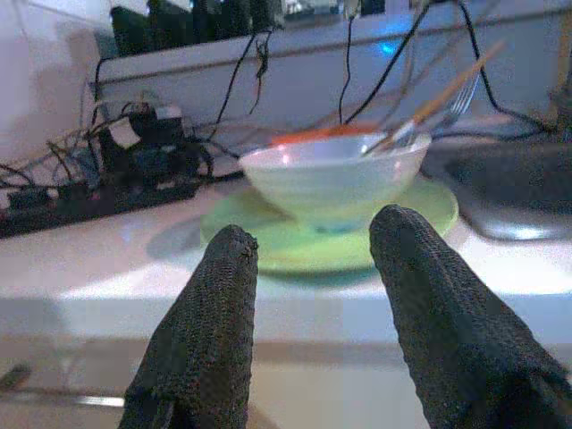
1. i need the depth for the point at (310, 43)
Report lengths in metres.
approx. 0.641 metres
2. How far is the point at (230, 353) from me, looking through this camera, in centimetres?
approx. 6.6 centimetres
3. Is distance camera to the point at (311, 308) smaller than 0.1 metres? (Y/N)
N
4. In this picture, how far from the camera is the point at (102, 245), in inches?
approx. 14.4 inches
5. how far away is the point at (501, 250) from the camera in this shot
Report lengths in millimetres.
approx. 248 millimetres
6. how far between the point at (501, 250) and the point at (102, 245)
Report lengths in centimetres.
approx. 35.7 centimetres
